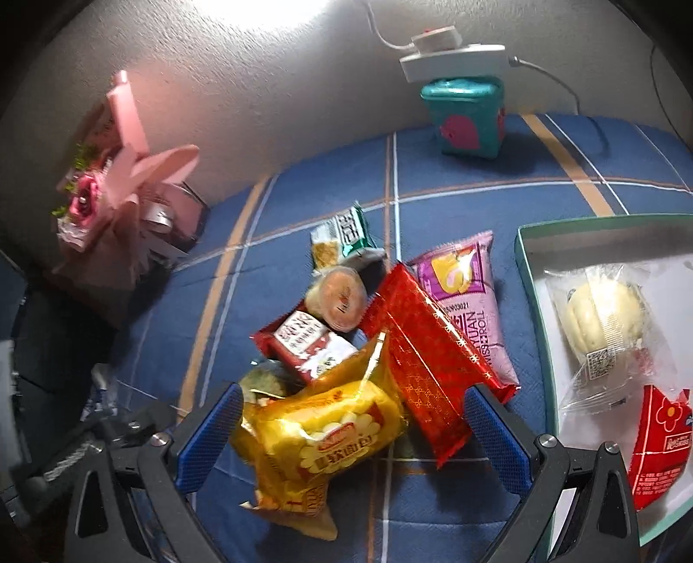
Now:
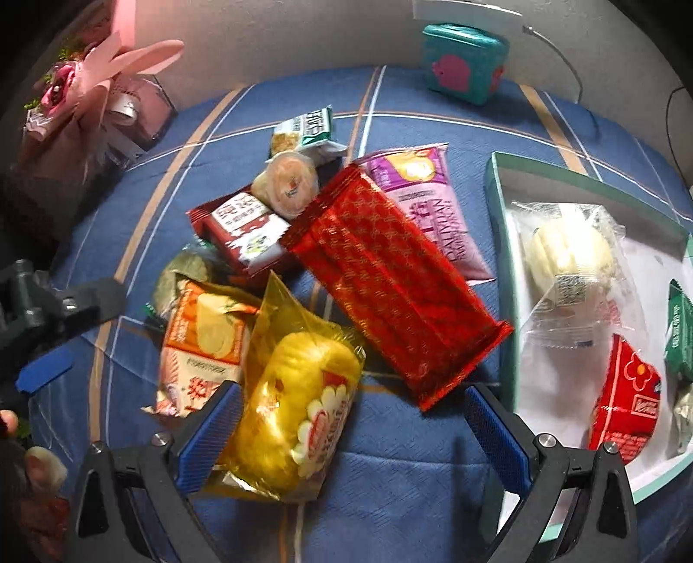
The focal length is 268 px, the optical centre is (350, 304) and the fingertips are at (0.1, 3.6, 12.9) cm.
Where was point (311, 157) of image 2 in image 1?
[354, 267]
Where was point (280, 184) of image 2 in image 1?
[332, 301]
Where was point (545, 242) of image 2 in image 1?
[577, 314]
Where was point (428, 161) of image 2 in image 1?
[467, 267]
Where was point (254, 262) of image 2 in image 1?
[325, 381]
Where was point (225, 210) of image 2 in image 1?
[286, 331]
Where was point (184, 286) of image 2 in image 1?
[265, 403]
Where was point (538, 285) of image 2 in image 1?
[575, 355]
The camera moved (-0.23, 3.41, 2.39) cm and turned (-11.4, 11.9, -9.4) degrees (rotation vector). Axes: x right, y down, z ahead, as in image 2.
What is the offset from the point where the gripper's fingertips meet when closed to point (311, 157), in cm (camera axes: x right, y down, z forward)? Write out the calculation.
Same point in image 1: (354, 267)
Lens distortion: too large to triangulate
Depth by eye ≈ 17.2 cm
Right of the camera ≈ -2.9 cm
Down from the camera ≈ -10.7 cm
From the fingertips = (right, down, depth) - fingertips = (-2.9, -10.7, 17.2) - (0.1, 3.6, 12.9) = (-3.0, -14.3, 4.3) cm
Would the fingertips close on that exact spot? no
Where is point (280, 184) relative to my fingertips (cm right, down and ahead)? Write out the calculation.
Same point in image 1: (332, 301)
Lens distortion: too large to triangulate
Depth by eye ≈ 15.5 cm
Right of the camera ≈ -4.5 cm
Down from the camera ≈ -7.7 cm
From the fingertips = (right, down, depth) - fingertips = (-4.5, -7.7, 15.5) - (0.1, 3.6, 12.9) = (-4.6, -11.3, 2.6) cm
Would the fingertips close on that exact spot? no
